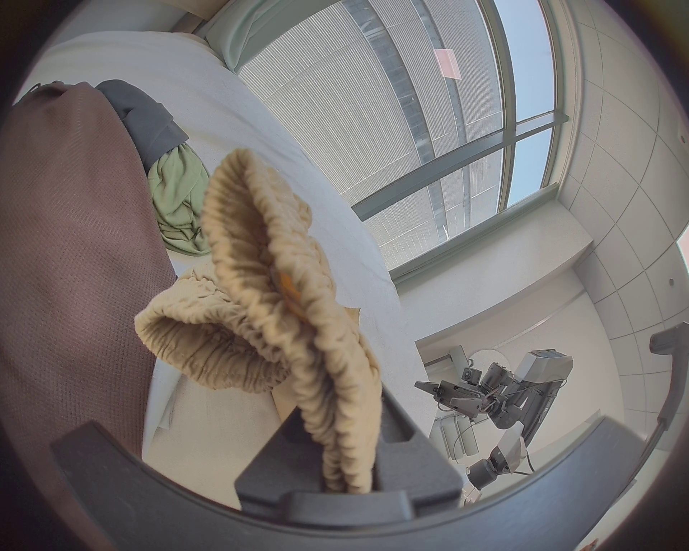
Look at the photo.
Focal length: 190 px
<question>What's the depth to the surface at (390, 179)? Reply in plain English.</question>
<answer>Depth: 1.40 metres.</answer>
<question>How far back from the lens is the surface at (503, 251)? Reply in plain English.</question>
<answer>I'd say 1.72 metres.</answer>
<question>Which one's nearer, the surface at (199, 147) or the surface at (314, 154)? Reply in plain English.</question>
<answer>The surface at (199, 147), by the look of it.</answer>
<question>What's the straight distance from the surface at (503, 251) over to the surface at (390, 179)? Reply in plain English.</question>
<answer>1.56 metres or so.</answer>
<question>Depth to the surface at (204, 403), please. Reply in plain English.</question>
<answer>Roughly 0.12 metres.</answer>
